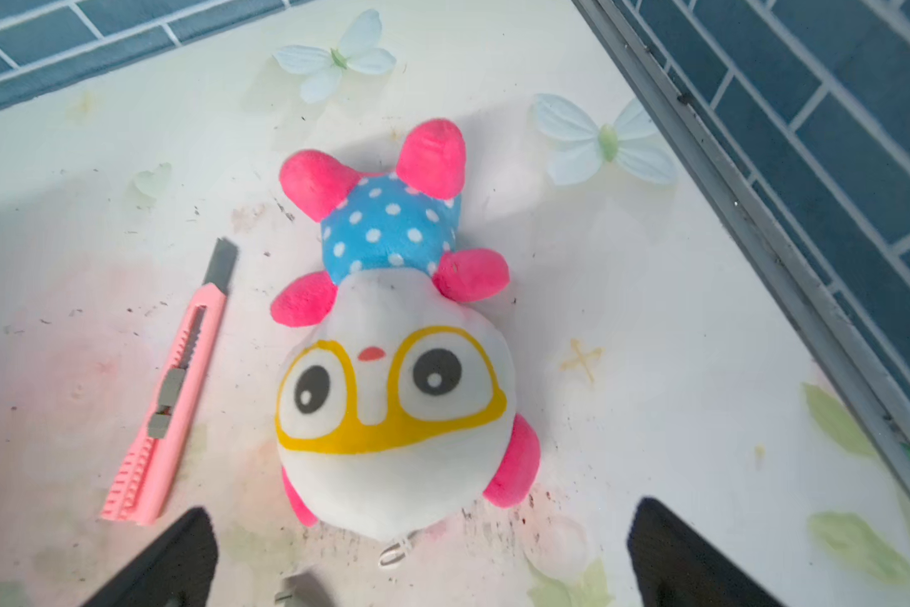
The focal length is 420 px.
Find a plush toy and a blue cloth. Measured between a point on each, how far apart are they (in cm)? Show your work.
Plush toy: pixel (403, 434), depth: about 17.3 cm
Blue cloth: pixel (390, 228), depth: about 23.0 cm
Gap in the image plane: about 8.6 cm
Depth gap = 23.0 - 17.3 = 5.7 cm
Straight-line distance = sqrt(gap in the image plane^2 + depth gap^2) = sqrt(8.6^2 + 5.7^2) = 10.3 cm
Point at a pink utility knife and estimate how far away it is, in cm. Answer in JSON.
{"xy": [140, 486], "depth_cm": 25.4}
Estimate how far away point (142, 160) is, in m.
0.37
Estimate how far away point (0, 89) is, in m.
0.45
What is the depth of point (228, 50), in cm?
41.3
